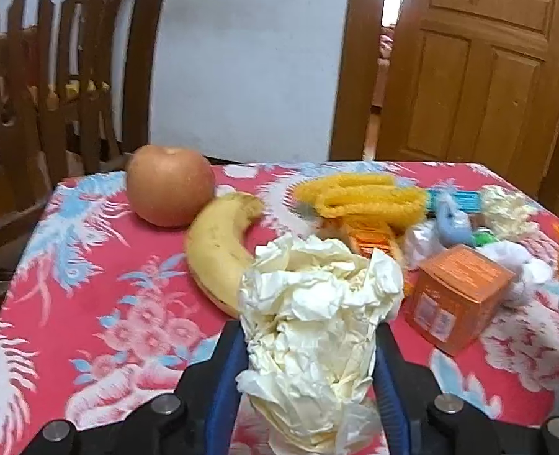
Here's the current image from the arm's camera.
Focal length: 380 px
Pick the nearer of the crumpled cream paper ball at (316,339) and the wooden chair at (25,72).
1: the crumpled cream paper ball
2: the wooden chair

1

Guess how far the point at (272,231) is from the lens.
1: 0.45 metres
2: 0.31 metres

2

Which is further off, the point at (344,275) or the floral tablecloth at (80,321)?
1: the point at (344,275)
2: the floral tablecloth at (80,321)

2

The crumpled cream paper ball at (316,339) and the floral tablecloth at (80,321): distance?
1: 0.43 metres
2: 0.27 metres
3: 0.18 metres

3

